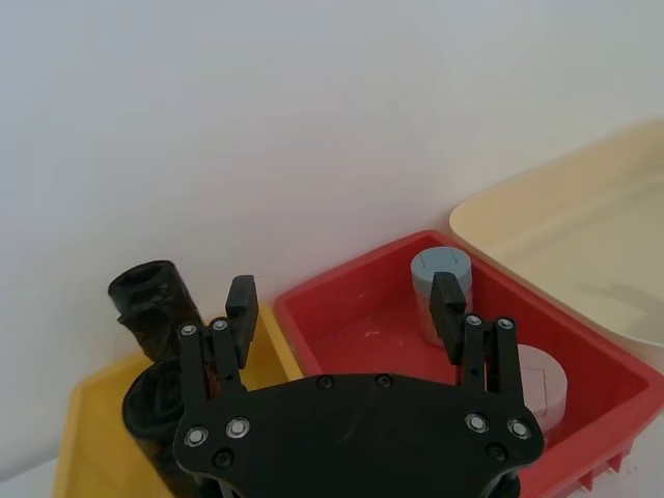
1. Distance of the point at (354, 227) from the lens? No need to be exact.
~41 cm
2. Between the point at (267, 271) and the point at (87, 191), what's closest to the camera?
The point at (87, 191)
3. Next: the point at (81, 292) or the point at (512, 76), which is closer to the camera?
The point at (81, 292)
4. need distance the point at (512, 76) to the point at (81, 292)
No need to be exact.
~45 cm
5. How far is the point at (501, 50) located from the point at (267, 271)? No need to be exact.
~32 cm
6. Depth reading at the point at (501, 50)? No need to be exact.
~40 cm
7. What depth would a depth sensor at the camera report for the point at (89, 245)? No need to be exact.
~32 cm
